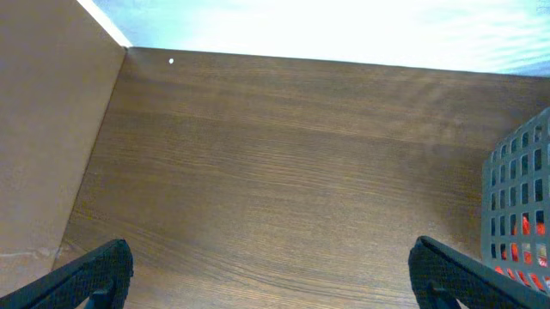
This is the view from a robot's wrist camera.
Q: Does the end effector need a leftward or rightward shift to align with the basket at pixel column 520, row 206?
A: For the basket at pixel column 520, row 206, it's right.
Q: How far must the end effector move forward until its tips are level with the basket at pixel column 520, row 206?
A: Close to 20.7 cm.
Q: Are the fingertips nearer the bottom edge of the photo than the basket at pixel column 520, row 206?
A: Yes.
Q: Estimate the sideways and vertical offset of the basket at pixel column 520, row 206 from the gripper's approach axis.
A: Go 30.1 cm right and 13.4 cm down.
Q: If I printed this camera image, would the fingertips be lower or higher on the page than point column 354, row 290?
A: The fingertips are higher in the camera image.
